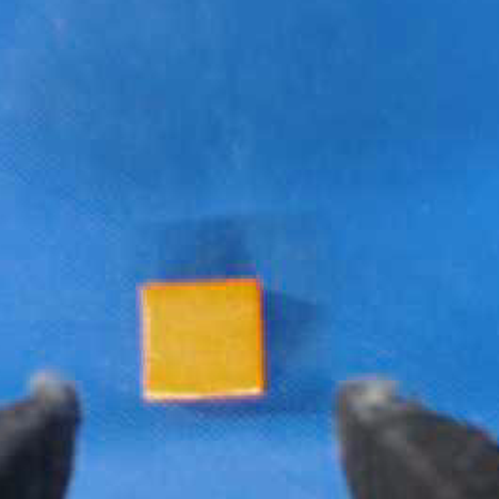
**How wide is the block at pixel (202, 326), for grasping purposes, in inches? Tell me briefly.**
Edge to edge, the block at pixel (202, 326) spans 1.0 inches.

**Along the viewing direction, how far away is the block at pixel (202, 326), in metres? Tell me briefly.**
The camera is separated from the block at pixel (202, 326) by 0.262 metres.

